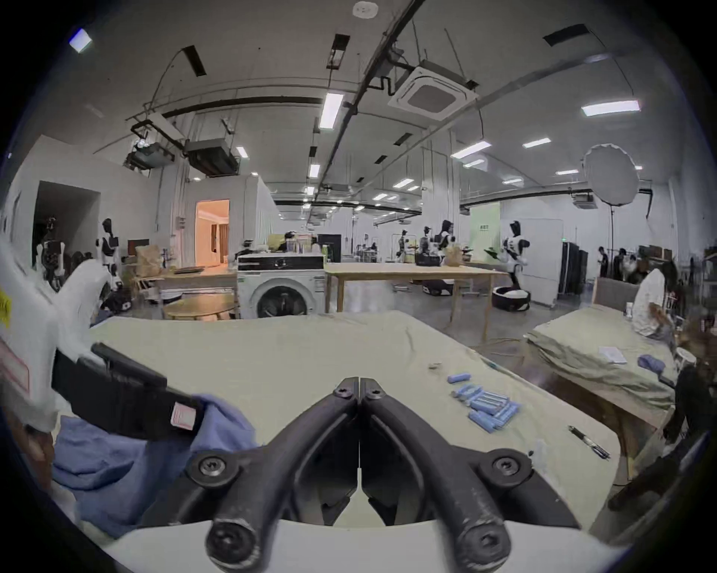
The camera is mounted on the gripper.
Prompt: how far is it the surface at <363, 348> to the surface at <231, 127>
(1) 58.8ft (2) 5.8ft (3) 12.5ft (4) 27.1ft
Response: 4

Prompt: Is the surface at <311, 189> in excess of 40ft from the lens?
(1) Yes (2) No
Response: 2

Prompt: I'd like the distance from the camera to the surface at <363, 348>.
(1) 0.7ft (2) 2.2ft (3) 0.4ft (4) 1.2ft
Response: 2

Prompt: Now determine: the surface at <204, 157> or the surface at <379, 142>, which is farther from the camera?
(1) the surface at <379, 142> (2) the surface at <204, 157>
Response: 1

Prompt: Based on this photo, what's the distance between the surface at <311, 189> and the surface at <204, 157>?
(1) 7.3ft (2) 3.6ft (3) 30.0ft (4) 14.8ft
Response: 4

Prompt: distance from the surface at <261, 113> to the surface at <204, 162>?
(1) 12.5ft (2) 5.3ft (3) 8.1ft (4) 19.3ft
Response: 3

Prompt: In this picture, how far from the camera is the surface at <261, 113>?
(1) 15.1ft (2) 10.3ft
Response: 1

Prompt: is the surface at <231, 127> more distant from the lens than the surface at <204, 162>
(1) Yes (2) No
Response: 1

